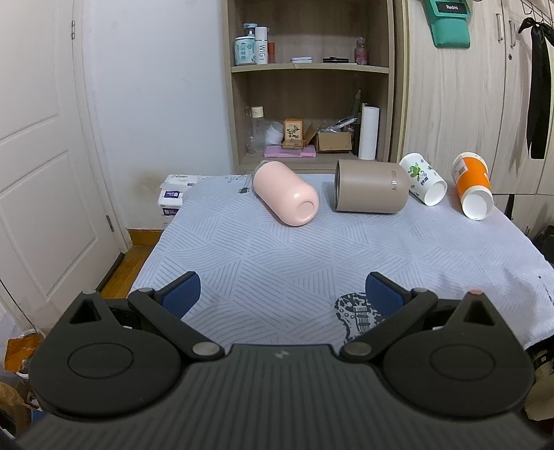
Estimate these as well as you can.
How wide does the pink bottle measure (mm)?

57 millimetres

camera to the white cup near (428,185) distance pls
Use mm.

371 millimetres

Checking: how far is the pink bottle near (295,202) from the tan tumbler near (366,185) (mm)?

102 millimetres

